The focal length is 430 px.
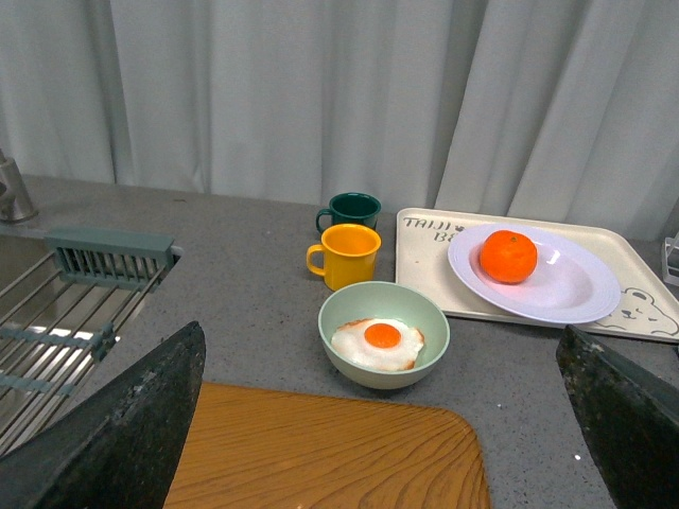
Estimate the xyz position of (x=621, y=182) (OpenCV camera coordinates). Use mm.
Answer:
(457, -126, 679)

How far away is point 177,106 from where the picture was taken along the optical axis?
0.71m

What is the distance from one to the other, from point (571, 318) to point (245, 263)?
1.418ft

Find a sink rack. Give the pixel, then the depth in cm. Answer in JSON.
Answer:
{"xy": [65, 318], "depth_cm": 59.4}

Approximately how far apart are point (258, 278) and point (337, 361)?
8.75 inches

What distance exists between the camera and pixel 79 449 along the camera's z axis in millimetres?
61

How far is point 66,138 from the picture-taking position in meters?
0.77

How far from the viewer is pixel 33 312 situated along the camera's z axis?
0.60m

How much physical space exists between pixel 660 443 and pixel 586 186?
73.0cm

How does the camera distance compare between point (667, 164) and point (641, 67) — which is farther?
point (667, 164)

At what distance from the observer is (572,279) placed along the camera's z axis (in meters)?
0.61

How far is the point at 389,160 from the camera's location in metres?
0.71

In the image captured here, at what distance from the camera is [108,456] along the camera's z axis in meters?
0.06

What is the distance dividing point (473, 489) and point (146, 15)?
2.410 ft

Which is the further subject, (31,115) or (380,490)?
(31,115)

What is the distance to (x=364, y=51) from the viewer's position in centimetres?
62.5

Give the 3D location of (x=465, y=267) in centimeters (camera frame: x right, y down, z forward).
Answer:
(17.5, 1.0, 58.7)

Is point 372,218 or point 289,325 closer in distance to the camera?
point 289,325
